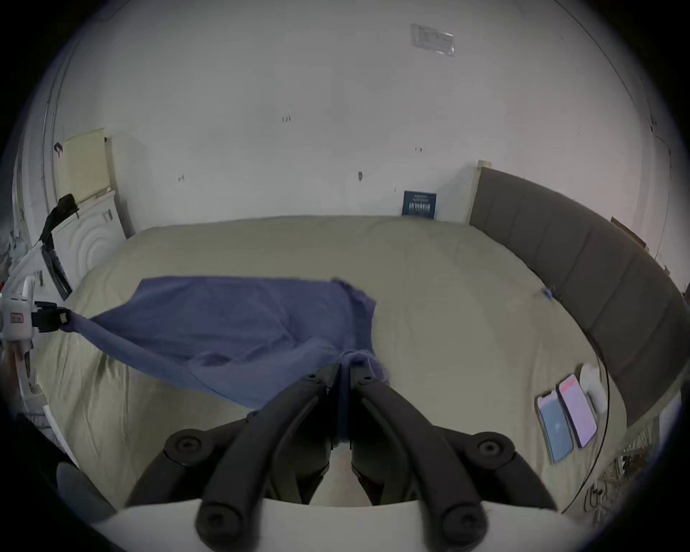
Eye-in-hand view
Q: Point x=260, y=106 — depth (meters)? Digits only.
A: 0.651
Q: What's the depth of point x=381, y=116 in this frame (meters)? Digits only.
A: 0.713
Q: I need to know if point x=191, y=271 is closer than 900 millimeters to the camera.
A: Yes
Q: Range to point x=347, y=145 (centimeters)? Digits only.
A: 79.0
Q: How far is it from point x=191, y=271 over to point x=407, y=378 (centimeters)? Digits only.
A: 63.0
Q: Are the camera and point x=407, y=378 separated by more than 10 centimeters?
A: Yes
